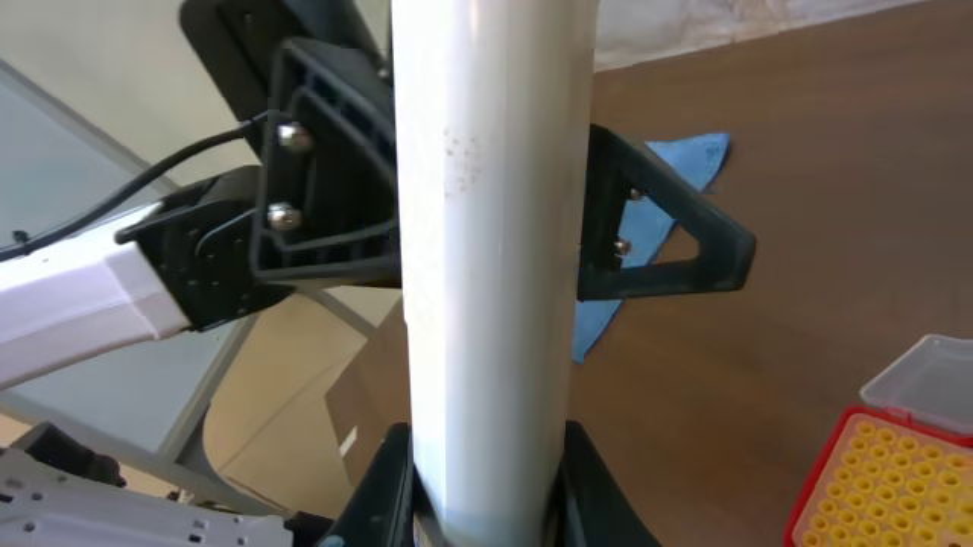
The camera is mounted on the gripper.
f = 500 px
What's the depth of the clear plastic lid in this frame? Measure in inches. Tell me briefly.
Roughly 11.6 inches from the viewpoint.
